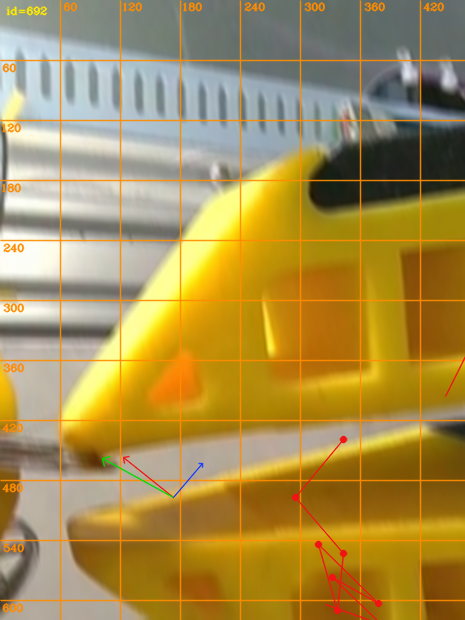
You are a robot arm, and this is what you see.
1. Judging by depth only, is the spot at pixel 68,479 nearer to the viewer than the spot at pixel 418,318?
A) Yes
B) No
B
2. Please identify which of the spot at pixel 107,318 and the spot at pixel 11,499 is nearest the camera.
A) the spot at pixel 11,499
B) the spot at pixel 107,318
A
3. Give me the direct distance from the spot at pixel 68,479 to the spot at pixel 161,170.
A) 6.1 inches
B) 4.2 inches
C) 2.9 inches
A
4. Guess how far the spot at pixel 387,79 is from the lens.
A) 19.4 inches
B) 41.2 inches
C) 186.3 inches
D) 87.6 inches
A
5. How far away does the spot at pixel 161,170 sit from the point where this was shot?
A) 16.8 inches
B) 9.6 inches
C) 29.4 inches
A
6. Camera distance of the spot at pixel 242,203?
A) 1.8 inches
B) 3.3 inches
B
